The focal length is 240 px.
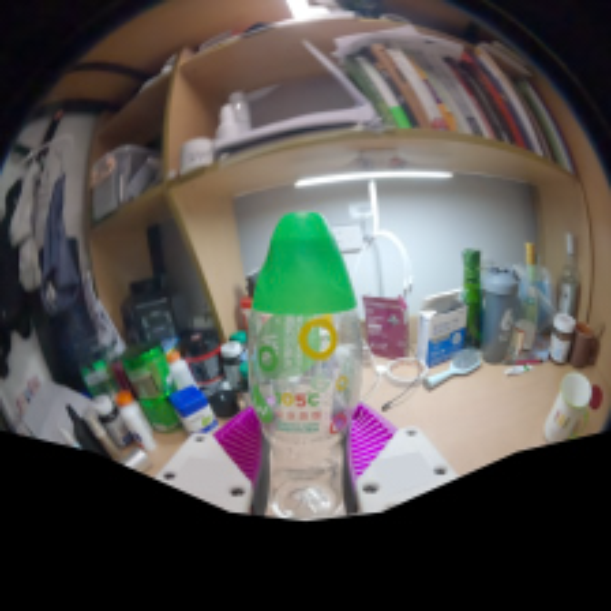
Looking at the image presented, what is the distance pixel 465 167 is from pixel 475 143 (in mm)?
200

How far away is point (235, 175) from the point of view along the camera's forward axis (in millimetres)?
387

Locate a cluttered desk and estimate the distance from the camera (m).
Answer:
[465,410], 0.320 m

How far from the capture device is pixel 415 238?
645mm

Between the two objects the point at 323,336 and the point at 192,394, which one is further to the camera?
the point at 192,394

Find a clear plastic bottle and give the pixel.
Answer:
(306,369)

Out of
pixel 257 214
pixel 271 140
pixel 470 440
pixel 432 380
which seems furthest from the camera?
pixel 257 214

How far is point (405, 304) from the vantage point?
49.3 cm

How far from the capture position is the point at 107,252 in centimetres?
51.1

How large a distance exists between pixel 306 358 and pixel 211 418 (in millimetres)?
383

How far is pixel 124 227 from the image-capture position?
0.521 m

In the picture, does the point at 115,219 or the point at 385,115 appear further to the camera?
the point at 115,219

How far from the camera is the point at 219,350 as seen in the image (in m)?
0.498

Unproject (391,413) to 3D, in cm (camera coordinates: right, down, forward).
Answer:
(15.2, 19.4, 37.4)

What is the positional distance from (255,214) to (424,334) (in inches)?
22.98

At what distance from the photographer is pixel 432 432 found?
0.301 meters

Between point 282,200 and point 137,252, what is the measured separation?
51.5 cm

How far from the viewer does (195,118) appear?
0.377 meters

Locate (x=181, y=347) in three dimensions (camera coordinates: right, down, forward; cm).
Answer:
(-28.3, 9.9, 48.4)
